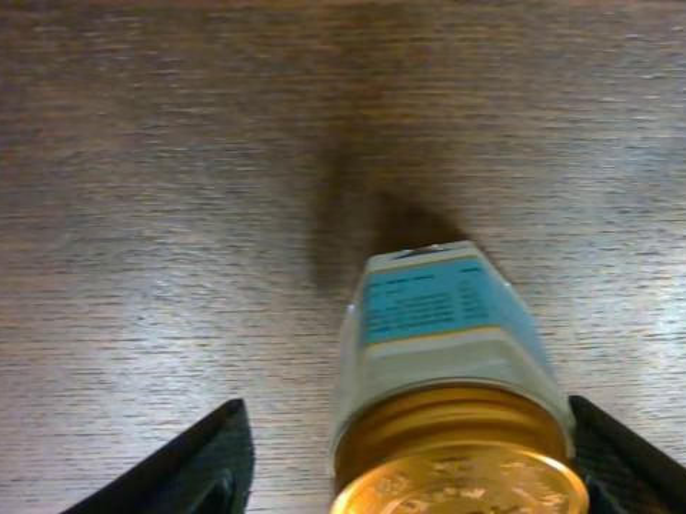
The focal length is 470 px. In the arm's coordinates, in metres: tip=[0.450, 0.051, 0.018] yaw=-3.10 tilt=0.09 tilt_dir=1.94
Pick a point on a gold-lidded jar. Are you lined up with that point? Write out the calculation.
Gold-lidded jar: at (455, 449)
Where the gripper would land: (404, 334)
Offset right in the image ≈ 0.006 m
Offset up in the image ≈ 0.025 m, after correcting for the viewing angle (in raw pixels, the point is below the landing spot)
Image right, in the arm's axes = (cos(yaw), sin(yaw)) = (cos(-3.10), sin(-3.10)) = (-0.999, -0.042)
Image up, in the arm's axes = (-sin(yaw), cos(yaw)) = (0.042, -0.999)
Move = offset right * image right + offset up * image up = 0.006 * (-0.999, -0.042) + 0.025 * (0.042, -0.999) = (-0.005, -0.025) m
New position = tip + move = (0.450, 0.051) + (-0.005, -0.025) = (0.445, 0.026) m
Length of the move = sqrt((-0.005)^2 + (-0.025)^2) = 0.025 m
Lined up (within 0.02 m)? 0.025 >= 0.02, so no
